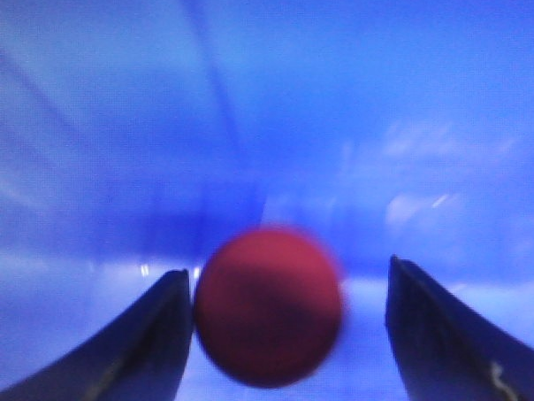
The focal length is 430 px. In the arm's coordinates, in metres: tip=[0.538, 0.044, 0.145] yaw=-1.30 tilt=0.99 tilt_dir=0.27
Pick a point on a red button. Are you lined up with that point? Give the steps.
Red button: pixel (268, 306)
Going straight down, the gripper lands at: (291, 298)
Offset right in the picture ≈ -0.005 m
Offset up in the picture ≈ -0.005 m
Picture right, in the arm's axes = (cos(yaw), sin(yaw)) = (cos(-1.30), sin(-1.30)) = (0.267, -0.964)
Picture up, in the arm's axes = (-sin(yaw), cos(yaw)) = (0.964, 0.267)
Move = offset right × picture right + offset up × picture up = -0.005 × (0.267, -0.964) + (-0.005) × (0.964, 0.267) = (-0.006, 0.003) m
Target = tip + move = (0.538, 0.044) + (-0.006, 0.003) = (0.532, 0.047) m
Distance to move = √((-0.006)² + 0.003²) = 0.007 m
Lined up (within 0.02 m)? 0.007 < 0.02, so yes
